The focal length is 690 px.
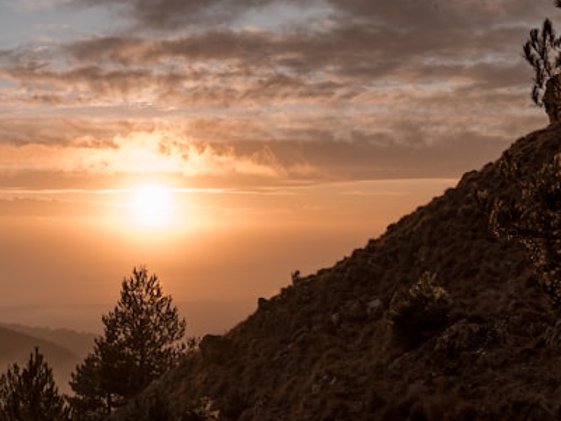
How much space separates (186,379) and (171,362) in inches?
412

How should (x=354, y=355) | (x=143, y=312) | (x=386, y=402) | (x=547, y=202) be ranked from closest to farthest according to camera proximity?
(x=547, y=202), (x=386, y=402), (x=354, y=355), (x=143, y=312)

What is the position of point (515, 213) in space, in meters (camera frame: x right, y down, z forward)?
(5.06, 0.18, 17.38)

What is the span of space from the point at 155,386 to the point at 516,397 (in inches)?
893

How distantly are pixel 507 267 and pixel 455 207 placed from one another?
7.28 m

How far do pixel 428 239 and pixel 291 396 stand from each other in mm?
10876

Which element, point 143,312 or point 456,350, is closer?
point 456,350

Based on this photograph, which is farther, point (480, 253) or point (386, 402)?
point (480, 253)

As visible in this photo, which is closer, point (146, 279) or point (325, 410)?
point (325, 410)

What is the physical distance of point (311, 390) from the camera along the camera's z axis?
26.6 m

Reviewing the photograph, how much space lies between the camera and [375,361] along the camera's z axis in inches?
1044

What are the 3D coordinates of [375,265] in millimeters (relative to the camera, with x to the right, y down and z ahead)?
(4295, 2775, 35225)

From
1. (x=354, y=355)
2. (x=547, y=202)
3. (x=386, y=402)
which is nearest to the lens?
(x=547, y=202)

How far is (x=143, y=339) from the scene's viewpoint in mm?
45488

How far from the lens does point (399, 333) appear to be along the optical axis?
1050 inches

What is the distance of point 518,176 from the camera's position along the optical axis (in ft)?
58.0

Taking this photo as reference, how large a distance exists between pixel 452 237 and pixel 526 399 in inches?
548

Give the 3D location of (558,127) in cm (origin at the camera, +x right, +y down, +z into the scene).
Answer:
(1222, -351, 3639)

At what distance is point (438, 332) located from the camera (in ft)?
85.3

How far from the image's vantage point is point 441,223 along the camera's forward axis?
115 ft

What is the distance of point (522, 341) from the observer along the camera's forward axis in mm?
23383

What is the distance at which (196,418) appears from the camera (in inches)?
1113

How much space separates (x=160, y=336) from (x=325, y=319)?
18.0 metres
